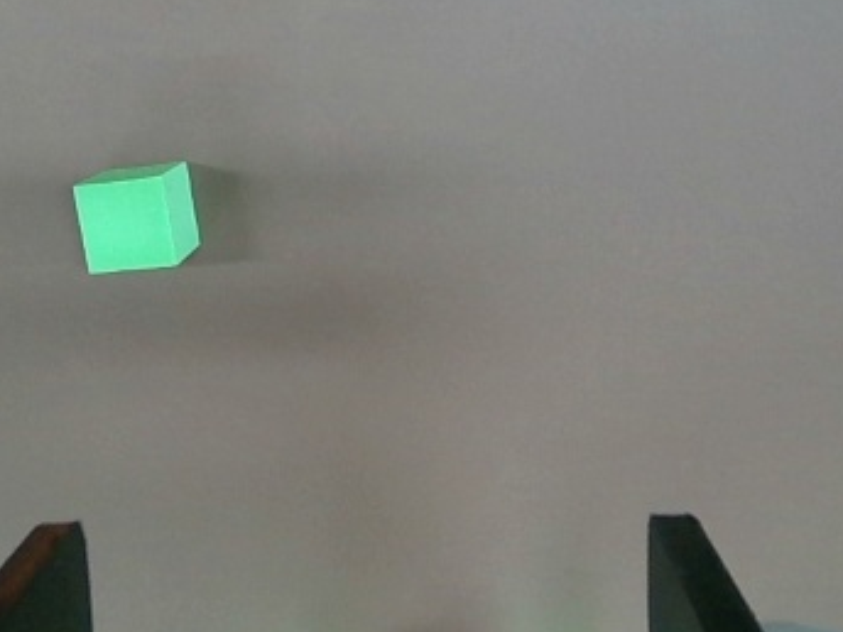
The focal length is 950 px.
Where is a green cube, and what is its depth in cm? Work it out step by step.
Location: (136, 209)
Edge pixels: (82, 228), (196, 209)
Span in the image = sqrt((196 - 82)^2 + (228 - 209)^2) = 116 px
Physical span: about 7.6 cm
Depth = focal length * physical span / span in the image = 950 * 7.6 / 116 = 62.2 cm
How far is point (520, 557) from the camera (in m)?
0.725
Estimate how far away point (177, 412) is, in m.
0.710
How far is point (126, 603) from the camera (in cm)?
74.4
